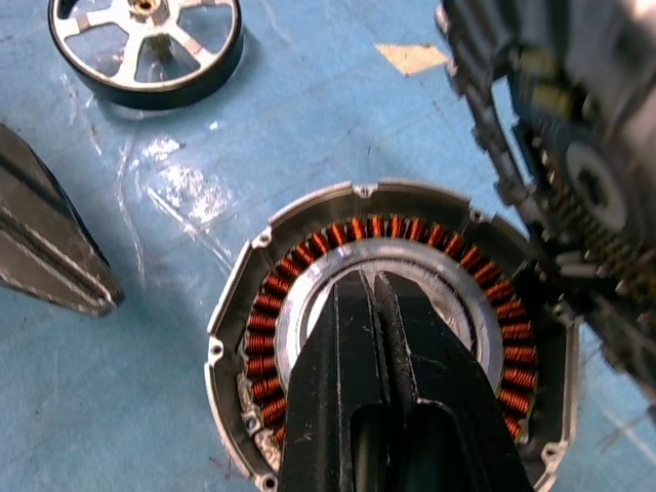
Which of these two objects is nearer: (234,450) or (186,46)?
(234,450)

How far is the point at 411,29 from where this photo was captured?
205 millimetres

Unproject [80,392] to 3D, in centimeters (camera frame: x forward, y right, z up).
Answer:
(12.9, -7.8, -4.6)

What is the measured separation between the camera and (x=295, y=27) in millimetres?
211

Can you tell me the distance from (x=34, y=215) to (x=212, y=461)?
3.22 inches

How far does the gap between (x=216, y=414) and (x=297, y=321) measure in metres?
0.032

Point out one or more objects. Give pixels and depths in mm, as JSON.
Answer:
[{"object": "spoked rotor", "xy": [142, 41], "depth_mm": 178}]

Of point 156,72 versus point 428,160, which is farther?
point 156,72

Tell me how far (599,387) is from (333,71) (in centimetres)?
16.7

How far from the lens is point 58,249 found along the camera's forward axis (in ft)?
0.277

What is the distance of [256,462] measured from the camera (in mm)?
94

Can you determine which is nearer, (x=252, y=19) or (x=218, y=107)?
(x=218, y=107)

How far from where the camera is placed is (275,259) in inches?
4.84

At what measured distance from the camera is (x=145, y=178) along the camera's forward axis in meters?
0.169

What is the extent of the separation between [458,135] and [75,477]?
18.1 centimetres

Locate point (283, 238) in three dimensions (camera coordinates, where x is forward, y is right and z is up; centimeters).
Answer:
(12.3, -1.2, 0.3)

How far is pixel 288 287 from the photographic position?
0.389 feet

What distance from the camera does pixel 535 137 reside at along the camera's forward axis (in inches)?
3.23
